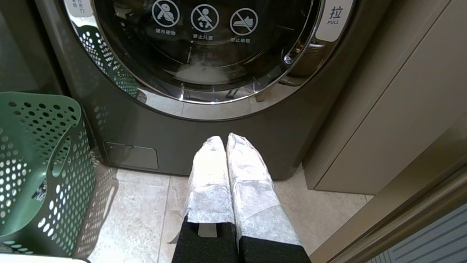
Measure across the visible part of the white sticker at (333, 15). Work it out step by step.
Physical size: about 4.7 cm
Edges: (323, 12), (347, 19)
Size in pixels = sqrt((347 - 323)^2 + (19 - 12)^2) = 25 px
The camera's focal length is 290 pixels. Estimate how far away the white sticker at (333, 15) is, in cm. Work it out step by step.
Distance from the camera = focal length * physical size / size in pixels = 290 * 4.7 / 25 = 54.5 cm
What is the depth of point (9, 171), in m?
0.836
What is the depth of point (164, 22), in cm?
56.6
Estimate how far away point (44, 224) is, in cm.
59.1
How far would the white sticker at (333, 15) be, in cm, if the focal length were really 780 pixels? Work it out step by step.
Distance from the camera = focal length * physical size / size in pixels = 780 * 4.7 / 25 = 146.6 cm
